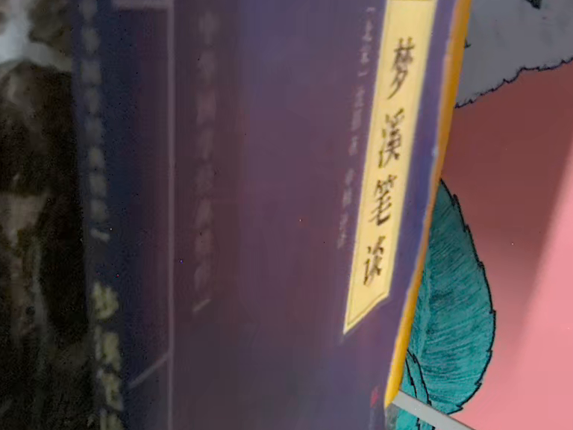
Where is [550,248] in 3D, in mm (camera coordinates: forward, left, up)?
(419, -194, -23)

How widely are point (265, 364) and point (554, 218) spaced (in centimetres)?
35.3

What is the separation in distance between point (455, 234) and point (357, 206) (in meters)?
0.329

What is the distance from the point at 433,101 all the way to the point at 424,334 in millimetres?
353

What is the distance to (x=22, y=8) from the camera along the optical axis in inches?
4.34

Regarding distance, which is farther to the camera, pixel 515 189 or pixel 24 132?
pixel 515 189

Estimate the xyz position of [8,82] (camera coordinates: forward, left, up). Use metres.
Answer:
(0.112, 0.068, 0.030)

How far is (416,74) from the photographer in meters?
0.161

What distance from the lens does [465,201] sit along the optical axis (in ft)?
1.434

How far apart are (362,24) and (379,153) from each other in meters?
0.040

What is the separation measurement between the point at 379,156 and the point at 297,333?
0.178ft

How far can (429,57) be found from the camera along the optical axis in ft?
0.553

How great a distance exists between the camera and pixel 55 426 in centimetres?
15.3

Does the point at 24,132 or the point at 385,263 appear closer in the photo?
the point at 24,132

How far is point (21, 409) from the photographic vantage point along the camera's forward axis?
0.140 metres

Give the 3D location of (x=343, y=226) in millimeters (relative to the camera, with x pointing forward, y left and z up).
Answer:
(140, -14, -3)

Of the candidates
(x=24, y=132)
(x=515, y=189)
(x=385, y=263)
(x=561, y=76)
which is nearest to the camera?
(x=24, y=132)

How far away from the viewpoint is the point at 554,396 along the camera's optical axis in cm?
46.0

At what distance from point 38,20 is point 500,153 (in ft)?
1.208

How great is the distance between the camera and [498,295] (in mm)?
453

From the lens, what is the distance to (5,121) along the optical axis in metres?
0.114

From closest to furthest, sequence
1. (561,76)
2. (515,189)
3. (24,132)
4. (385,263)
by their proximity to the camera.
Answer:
(24,132)
(385,263)
(561,76)
(515,189)
